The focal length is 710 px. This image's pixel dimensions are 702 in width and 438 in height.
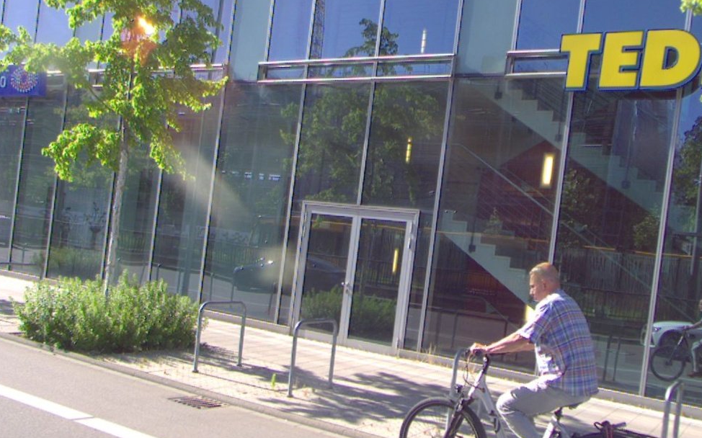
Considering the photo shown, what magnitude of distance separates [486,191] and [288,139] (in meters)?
4.24

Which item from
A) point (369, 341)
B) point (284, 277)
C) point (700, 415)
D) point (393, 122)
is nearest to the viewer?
point (700, 415)

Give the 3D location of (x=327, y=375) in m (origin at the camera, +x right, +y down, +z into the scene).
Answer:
(-0.32, 2.08, 9.64)

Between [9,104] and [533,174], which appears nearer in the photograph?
[533,174]

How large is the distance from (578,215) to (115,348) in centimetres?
2429

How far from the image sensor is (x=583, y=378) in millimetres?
4567

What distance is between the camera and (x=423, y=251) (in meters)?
11.7

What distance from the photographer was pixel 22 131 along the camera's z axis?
17.8 m

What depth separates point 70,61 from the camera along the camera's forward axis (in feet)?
34.5

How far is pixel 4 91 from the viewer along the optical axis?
1801cm

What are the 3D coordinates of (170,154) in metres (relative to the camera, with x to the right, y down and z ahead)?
(-2.89, -0.99, 11.59)

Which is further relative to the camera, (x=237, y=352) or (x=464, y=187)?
(x=464, y=187)

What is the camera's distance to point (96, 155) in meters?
11.1

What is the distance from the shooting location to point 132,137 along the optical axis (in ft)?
35.2

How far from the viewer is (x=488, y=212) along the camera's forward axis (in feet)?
46.8

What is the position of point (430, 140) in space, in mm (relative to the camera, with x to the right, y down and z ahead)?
(1908, -1789, 17135)

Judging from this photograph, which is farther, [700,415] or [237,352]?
[237,352]

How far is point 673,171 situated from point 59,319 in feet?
28.1

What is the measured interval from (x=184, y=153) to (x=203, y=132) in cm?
818

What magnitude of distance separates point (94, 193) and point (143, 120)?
41.9 feet

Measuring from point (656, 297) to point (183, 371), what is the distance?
648 centimetres

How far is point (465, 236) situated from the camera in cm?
1204

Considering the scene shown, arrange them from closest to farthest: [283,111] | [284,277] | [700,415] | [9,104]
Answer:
[700,415], [284,277], [283,111], [9,104]
